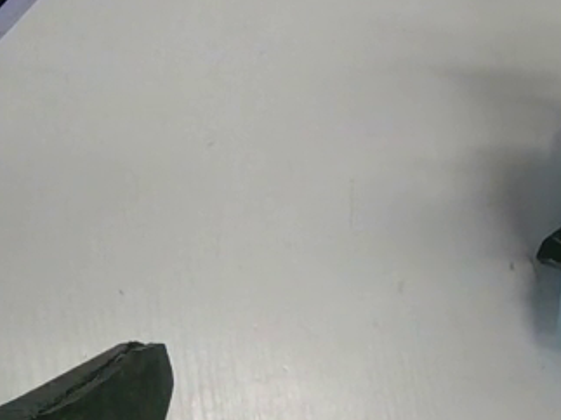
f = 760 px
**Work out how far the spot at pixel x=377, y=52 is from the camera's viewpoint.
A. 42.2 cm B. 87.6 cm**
A

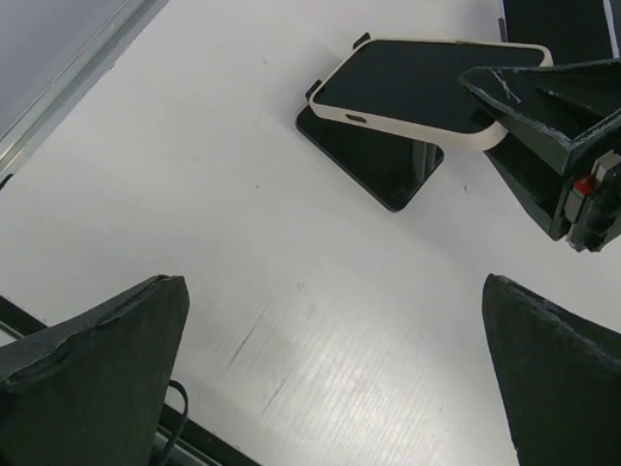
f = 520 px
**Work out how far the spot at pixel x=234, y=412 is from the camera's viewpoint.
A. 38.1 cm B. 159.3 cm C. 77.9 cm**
A

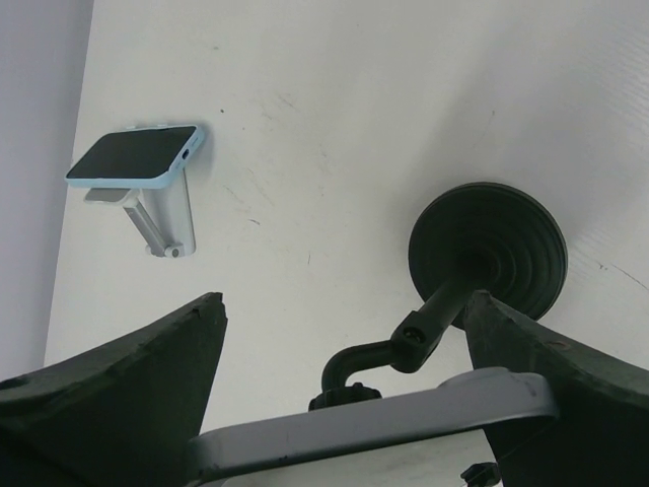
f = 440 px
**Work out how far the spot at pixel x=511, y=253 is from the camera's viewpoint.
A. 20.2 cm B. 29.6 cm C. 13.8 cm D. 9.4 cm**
B

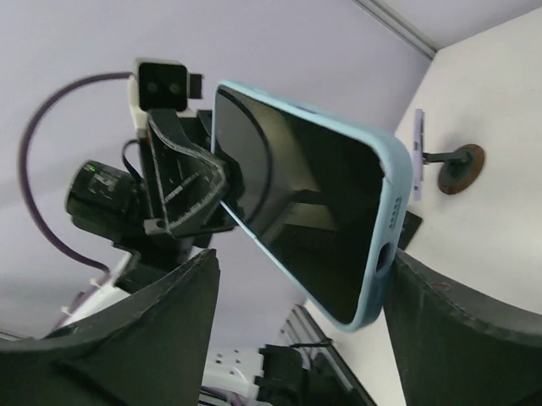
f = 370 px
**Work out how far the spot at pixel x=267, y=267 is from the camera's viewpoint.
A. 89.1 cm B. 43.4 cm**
A

